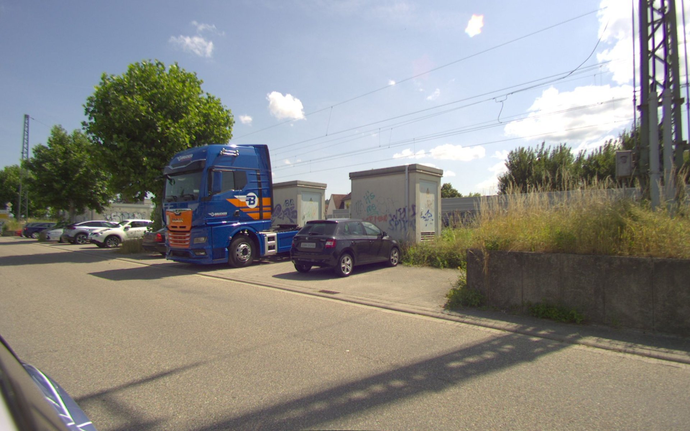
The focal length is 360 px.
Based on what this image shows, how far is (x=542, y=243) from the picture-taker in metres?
5.40

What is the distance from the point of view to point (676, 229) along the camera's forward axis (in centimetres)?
447

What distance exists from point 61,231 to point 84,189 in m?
5.60

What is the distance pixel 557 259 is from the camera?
5.02 meters

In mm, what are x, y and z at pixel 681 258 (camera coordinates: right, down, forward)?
(4002, 498, 4199)

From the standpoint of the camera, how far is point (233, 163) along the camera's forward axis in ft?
35.8

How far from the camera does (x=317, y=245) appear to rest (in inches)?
359

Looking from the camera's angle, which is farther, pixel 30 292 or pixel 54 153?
pixel 54 153

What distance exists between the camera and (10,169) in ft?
161

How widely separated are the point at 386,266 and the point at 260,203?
4.51 metres

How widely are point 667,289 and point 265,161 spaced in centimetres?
1020

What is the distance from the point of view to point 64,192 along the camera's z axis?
26.7 meters

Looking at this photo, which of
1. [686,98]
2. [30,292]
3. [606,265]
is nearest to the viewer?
[606,265]

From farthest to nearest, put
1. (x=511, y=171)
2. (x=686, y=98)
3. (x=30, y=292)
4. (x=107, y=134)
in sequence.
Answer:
(x=511, y=171), (x=107, y=134), (x=30, y=292), (x=686, y=98)

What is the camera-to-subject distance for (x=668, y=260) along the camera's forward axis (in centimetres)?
429

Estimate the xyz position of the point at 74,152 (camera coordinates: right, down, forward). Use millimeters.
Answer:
(-20109, -4536, 27202)

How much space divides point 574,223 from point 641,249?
1.08 m

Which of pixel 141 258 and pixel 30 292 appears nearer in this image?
pixel 30 292

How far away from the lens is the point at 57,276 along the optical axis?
9755 mm

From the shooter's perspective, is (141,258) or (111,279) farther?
(141,258)

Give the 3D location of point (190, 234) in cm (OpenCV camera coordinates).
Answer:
(-427, 56, 1025)

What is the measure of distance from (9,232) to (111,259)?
34.8 m

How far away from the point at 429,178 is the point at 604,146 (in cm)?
2314
